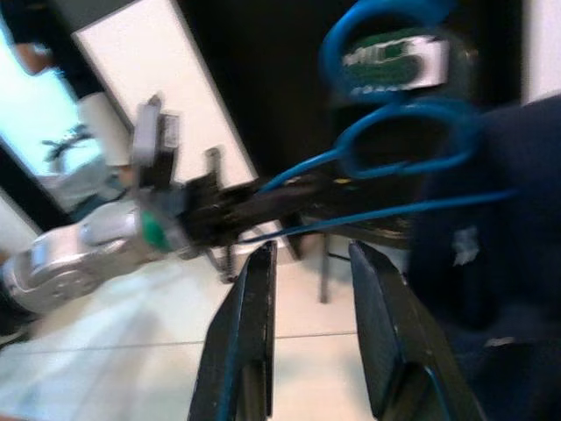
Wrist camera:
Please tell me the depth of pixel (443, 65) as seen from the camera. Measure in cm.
80.2 cm
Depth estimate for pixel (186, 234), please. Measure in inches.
10.7 in
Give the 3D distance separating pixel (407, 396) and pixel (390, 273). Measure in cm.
2.7 cm
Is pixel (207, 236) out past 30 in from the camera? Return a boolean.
false
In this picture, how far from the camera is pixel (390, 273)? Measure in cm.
8.5 cm
